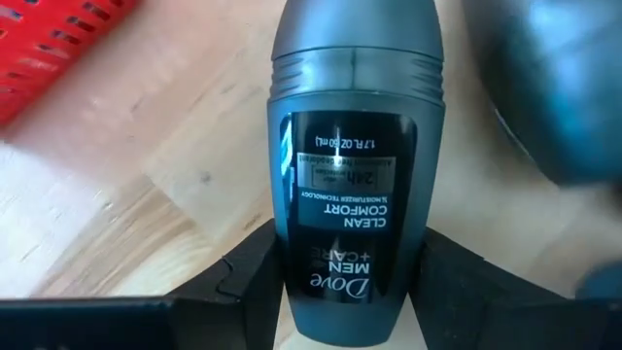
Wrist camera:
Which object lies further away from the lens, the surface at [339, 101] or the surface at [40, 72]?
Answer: surface at [40, 72]
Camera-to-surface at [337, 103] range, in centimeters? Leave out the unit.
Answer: 7.0
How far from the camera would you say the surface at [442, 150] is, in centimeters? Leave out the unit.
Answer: 13.2
